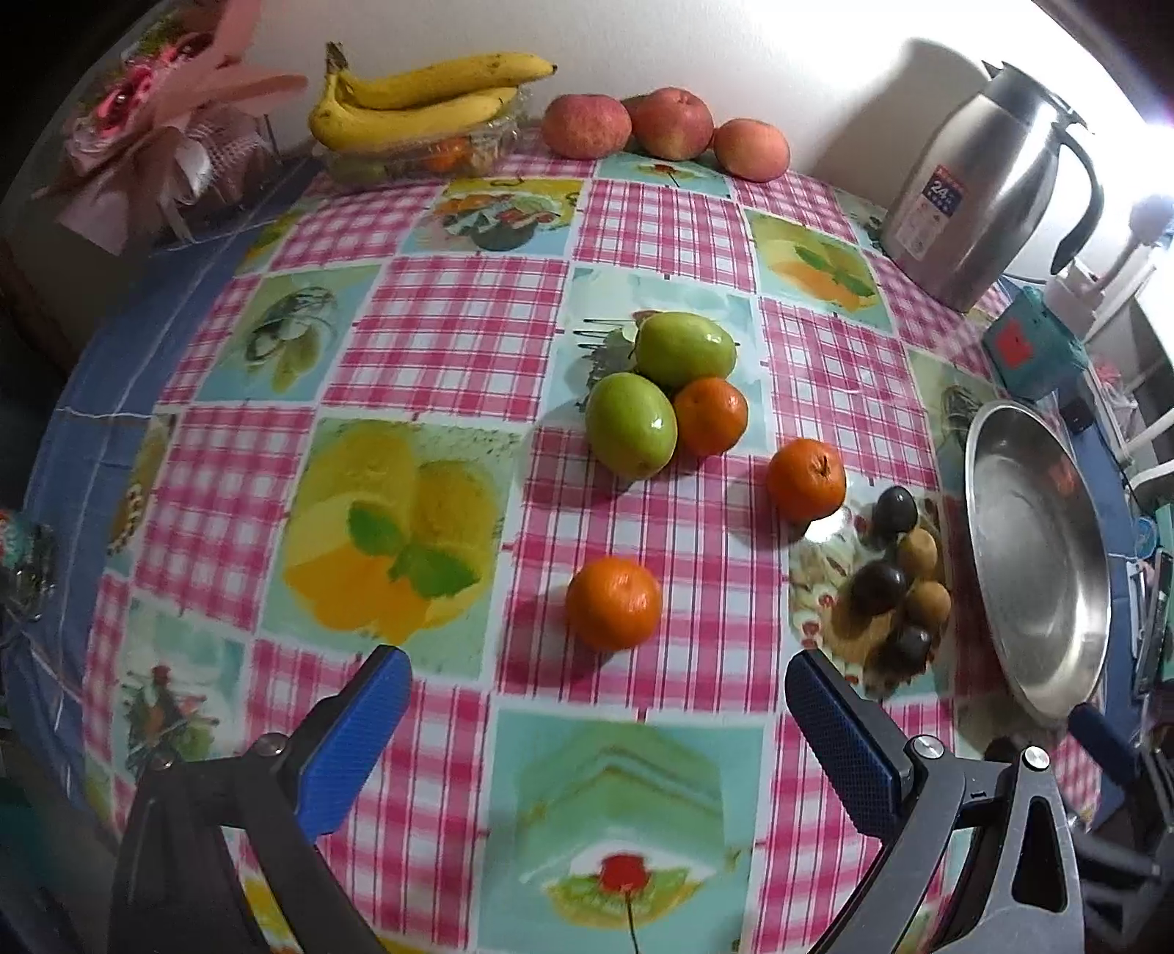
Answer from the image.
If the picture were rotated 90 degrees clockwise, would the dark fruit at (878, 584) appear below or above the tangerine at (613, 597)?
below
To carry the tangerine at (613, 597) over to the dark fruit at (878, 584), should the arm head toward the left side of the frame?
no
